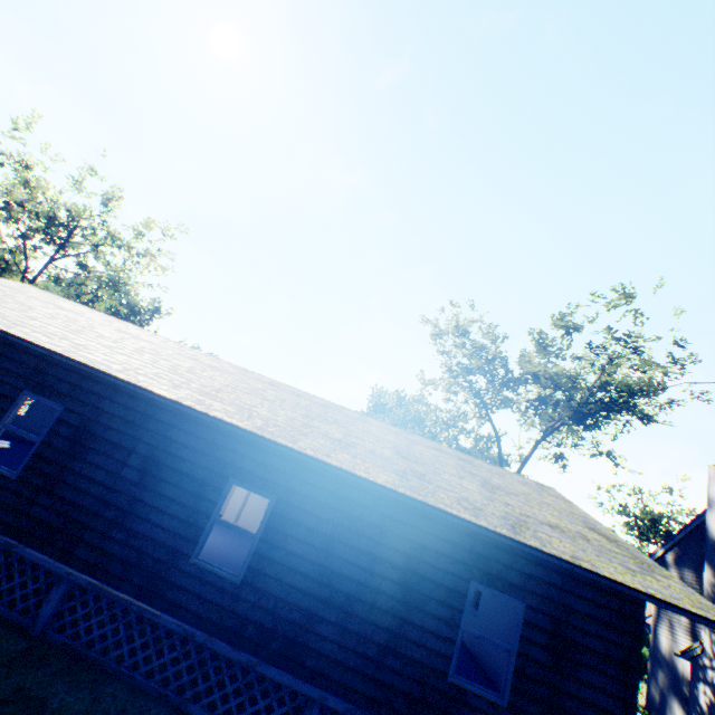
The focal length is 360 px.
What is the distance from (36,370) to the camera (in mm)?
7934

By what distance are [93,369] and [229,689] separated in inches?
241

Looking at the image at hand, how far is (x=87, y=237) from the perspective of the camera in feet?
115

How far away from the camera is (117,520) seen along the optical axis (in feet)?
22.7

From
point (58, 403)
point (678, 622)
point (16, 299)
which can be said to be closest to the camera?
point (58, 403)

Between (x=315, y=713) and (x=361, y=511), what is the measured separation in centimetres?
319

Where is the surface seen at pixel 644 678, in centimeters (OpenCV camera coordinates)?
(2097, 2350, 2616)

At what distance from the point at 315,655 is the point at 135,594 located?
3.42 metres

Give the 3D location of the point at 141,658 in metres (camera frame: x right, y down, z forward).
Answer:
(-3.78, 5.26, 6.25)

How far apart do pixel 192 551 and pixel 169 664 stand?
1.77m

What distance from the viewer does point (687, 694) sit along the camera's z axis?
16375 mm

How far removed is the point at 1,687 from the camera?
5051 millimetres

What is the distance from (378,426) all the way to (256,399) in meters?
4.31

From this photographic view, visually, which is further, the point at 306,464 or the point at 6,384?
the point at 6,384

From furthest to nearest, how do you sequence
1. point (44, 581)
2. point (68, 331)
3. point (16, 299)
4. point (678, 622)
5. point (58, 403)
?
point (678, 622) > point (16, 299) > point (68, 331) > point (58, 403) > point (44, 581)

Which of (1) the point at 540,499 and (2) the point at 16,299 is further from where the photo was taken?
(2) the point at 16,299

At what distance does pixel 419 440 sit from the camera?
11.7m

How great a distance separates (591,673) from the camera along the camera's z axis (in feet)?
20.4

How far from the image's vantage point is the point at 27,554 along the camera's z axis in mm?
6590

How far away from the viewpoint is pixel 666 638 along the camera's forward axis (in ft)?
59.8

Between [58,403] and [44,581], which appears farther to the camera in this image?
[58,403]

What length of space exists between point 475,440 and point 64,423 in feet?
79.2

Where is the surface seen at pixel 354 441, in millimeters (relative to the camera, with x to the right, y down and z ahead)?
(-64, 1941, 8227)
